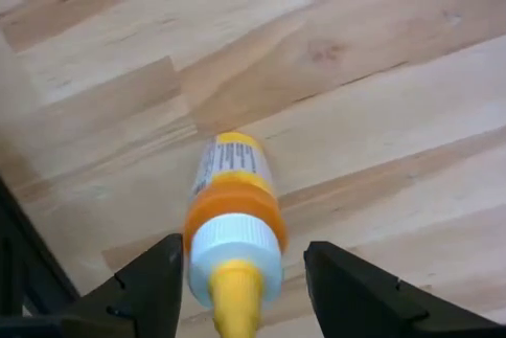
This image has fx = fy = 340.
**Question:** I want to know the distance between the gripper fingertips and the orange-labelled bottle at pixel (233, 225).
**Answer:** 0.016 m.

